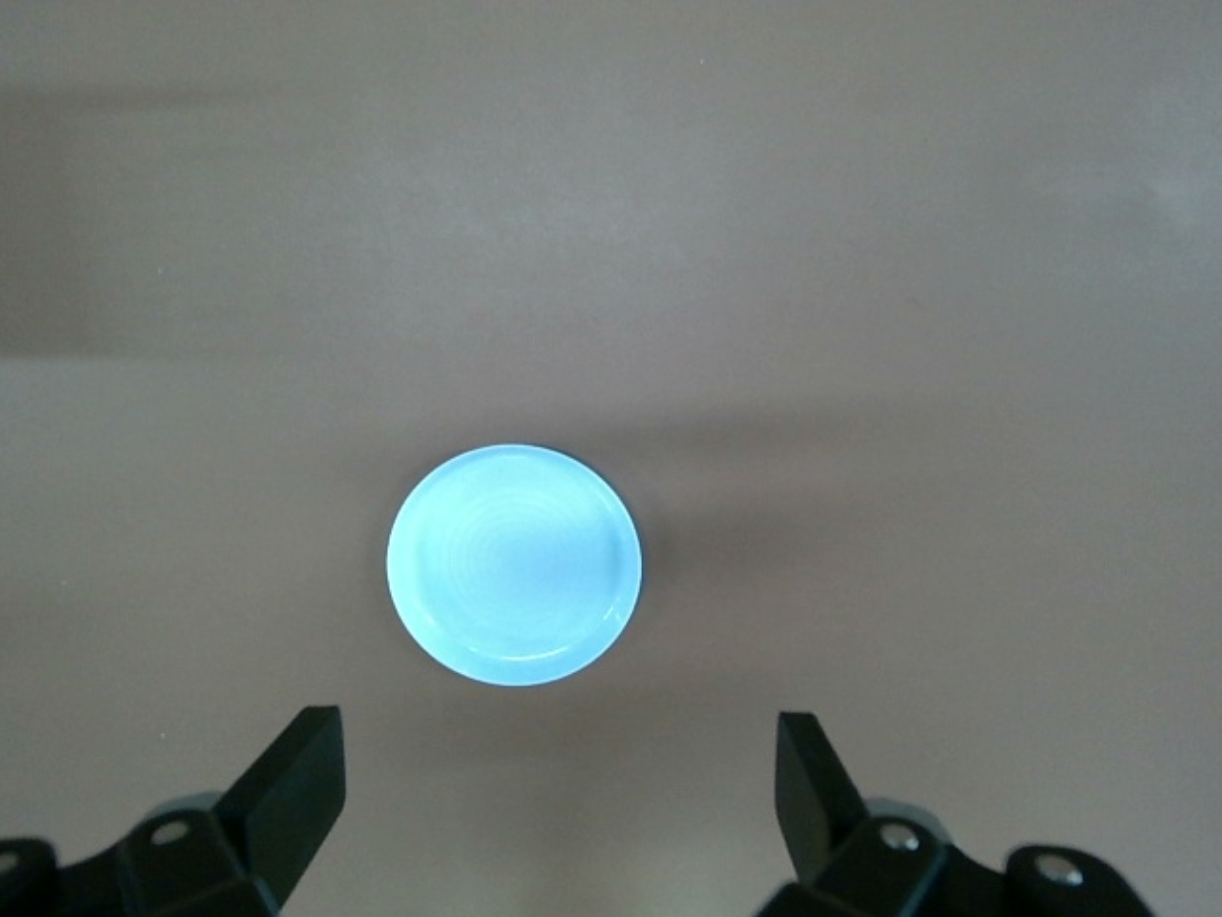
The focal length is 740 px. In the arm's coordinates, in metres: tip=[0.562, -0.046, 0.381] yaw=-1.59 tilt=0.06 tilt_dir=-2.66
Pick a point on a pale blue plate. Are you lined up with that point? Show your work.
Pale blue plate: pixel (516, 545)
Going straight down, the gripper lands at: (581, 457)
Gap right in the picture: about -0.049 m
Gap up in the picture: about -0.066 m
Picture right, in the arm's axes = (cos(yaw), sin(yaw)) = (cos(-1.59), sin(-1.59)) = (-0.019, -1.000)
Picture up, in the arm's axes = (-sin(yaw), cos(yaw)) = (1.000, -0.019)
Move = gap right * picture right + gap up * picture up = -0.049 * (-0.019, -1.000) + (-0.066) * (1.000, -0.019) = (-0.065, 0.050) m
Target = tip + move = (0.562, -0.046) + (-0.065, 0.050) = (0.497, 0.004) m
Distance to move = sqrt((-0.065)^2 + 0.050^2) = 0.082 m
Lined up (within 0.02 m)? 0.082 >= 0.02, so no
